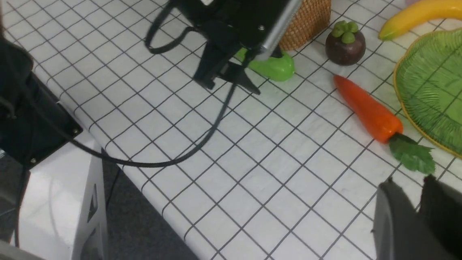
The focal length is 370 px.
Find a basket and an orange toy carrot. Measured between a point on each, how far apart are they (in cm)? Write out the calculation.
Basket: pixel (310, 21), depth ≈ 60.8 cm
Orange toy carrot: pixel (382, 124), depth ≈ 49.5 cm
Gap in the image plane ≈ 18.9 cm
Depth gap = 60.8 - 49.5 = 11.3 cm
Total distance = √(gap in the image plane² + depth gap²) = √(18.9² + 11.3²) = 22.0 cm
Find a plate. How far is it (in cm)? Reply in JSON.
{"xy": [456, 70], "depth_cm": 58.0}
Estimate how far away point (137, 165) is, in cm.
52.7
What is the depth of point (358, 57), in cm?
58.1
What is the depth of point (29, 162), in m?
0.552
